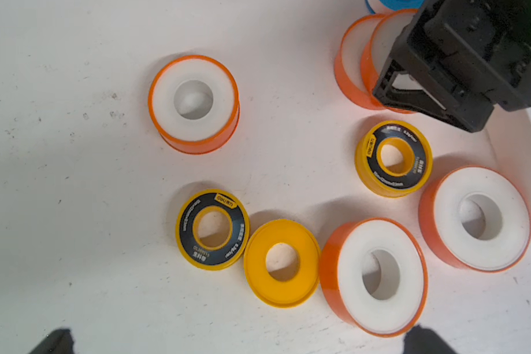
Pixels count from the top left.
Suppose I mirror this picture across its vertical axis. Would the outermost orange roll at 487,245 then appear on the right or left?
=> left
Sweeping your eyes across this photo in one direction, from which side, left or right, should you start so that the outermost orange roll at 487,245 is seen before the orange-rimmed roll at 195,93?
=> right
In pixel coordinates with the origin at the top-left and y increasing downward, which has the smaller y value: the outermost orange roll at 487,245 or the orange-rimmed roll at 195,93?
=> the orange-rimmed roll
